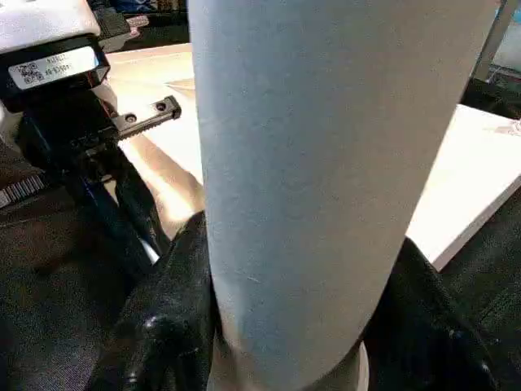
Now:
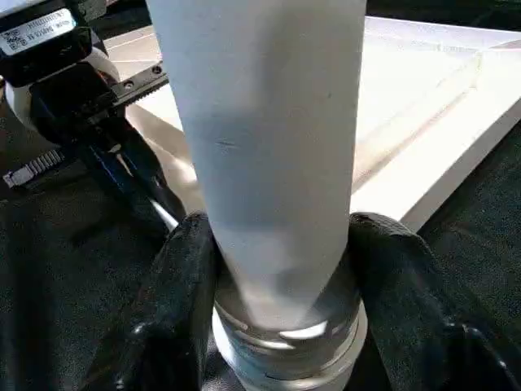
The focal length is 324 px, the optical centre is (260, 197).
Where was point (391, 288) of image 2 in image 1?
on the gripper
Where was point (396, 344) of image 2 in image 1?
on the gripper
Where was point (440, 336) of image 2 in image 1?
on the gripper
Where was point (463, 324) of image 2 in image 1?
on the gripper
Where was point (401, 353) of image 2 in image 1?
on the gripper
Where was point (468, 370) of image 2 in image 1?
on the gripper
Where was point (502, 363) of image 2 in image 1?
on the gripper
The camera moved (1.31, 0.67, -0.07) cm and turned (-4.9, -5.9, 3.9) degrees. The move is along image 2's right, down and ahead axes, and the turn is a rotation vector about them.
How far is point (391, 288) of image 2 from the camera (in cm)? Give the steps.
Same point in image 1: it moves with the camera, so can't triangulate
Estimated depth ≈ 7.6 cm
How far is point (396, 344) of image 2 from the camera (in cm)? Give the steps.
Same point in image 1: it moves with the camera, so can't triangulate
Estimated depth ≈ 7.5 cm
